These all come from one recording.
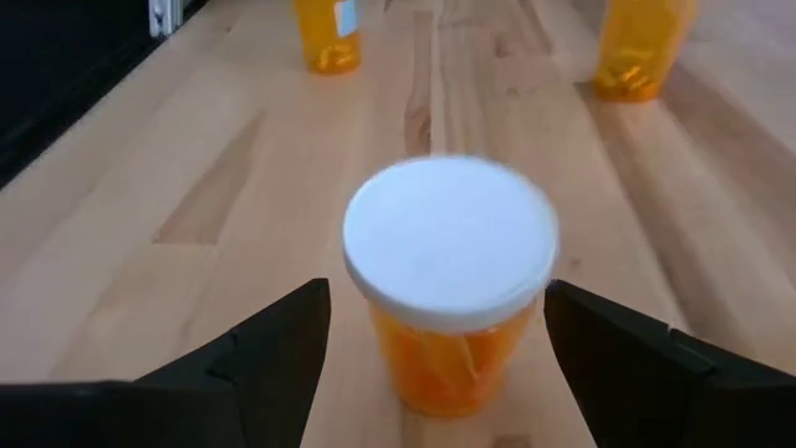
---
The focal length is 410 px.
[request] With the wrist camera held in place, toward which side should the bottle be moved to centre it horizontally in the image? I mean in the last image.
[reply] left
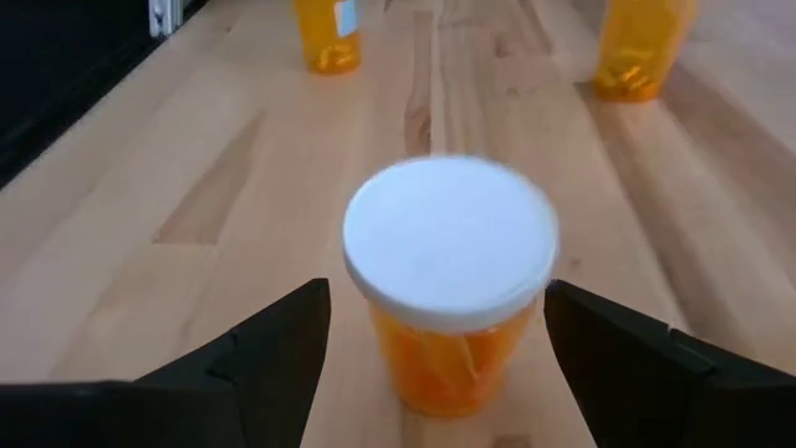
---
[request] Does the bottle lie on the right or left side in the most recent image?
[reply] right
